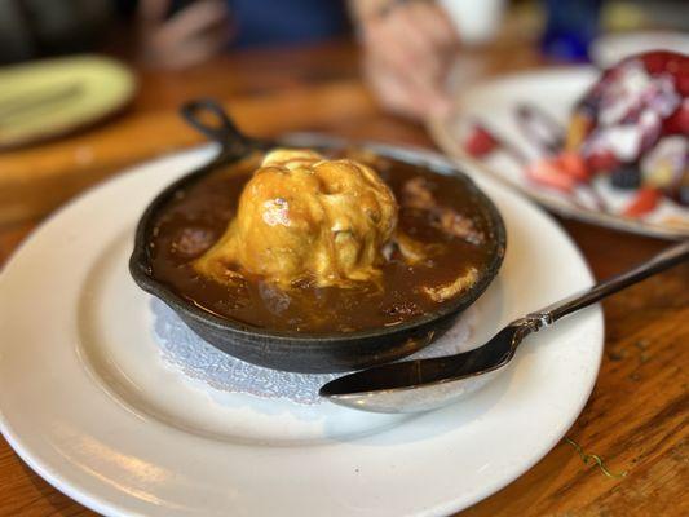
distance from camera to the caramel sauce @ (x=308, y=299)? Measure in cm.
43.4 centimeters
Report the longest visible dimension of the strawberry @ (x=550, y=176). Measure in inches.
1.2 inches
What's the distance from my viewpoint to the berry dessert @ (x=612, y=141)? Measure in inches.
24.2 inches
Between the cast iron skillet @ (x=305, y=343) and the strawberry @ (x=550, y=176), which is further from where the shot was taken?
the strawberry
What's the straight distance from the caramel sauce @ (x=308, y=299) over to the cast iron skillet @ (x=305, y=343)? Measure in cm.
3.1 centimeters
